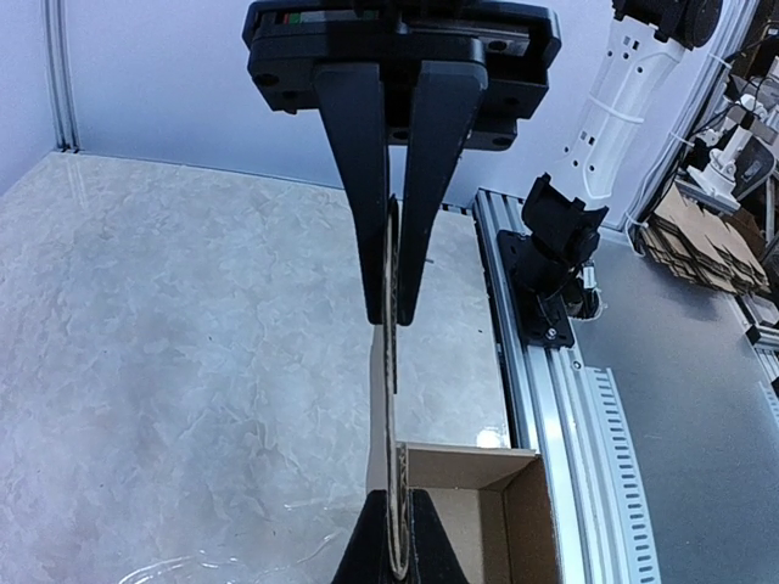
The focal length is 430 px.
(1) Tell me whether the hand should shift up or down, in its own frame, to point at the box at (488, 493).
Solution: down
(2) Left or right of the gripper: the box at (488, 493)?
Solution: right
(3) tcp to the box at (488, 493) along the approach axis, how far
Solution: 129 millimeters
